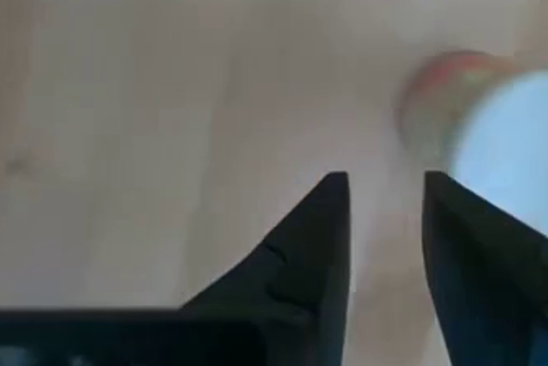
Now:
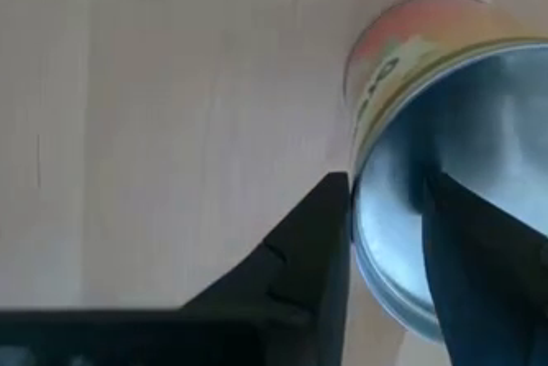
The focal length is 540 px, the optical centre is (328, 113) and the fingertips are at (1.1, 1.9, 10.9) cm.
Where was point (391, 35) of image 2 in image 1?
[437, 80]
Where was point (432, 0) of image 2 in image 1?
[465, 57]
